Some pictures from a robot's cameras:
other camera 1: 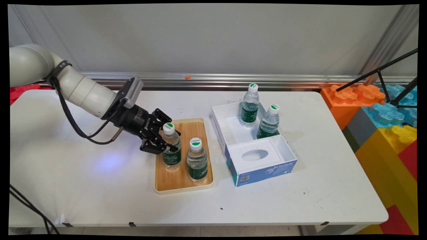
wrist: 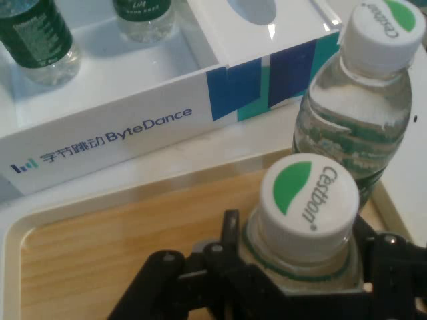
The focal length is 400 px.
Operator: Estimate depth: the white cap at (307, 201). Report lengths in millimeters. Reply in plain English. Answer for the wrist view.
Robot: Roughly 141 mm from the viewpoint.
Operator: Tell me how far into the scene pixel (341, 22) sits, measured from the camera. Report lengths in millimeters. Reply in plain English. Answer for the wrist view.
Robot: 328 mm from the camera.
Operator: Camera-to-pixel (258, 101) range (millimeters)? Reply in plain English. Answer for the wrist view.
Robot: About 368 mm.
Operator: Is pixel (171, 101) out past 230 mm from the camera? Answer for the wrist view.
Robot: Yep
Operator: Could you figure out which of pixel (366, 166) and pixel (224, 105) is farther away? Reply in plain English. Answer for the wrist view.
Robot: Pixel (224, 105) is further.
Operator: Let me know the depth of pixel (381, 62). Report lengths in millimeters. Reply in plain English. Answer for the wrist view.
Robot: Depth: 173 mm.
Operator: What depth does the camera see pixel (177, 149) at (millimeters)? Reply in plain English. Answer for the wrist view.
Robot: It's roughly 373 mm from the lens.
